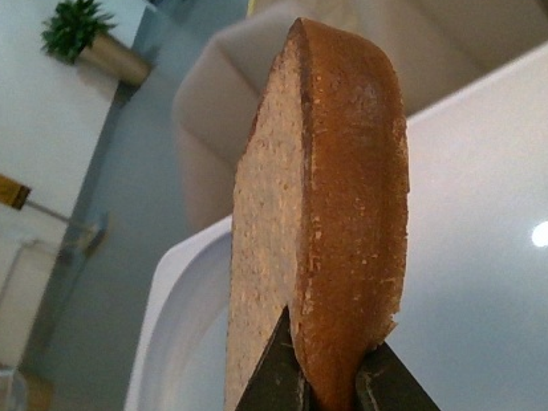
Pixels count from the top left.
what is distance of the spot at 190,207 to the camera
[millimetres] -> around 977 millimetres
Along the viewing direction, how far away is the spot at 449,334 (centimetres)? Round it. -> around 51 centimetres
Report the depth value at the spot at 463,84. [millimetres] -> around 758 millimetres
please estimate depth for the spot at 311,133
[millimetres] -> around 86 millimetres
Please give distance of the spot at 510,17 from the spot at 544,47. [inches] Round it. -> around 7 inches
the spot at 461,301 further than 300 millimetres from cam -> yes
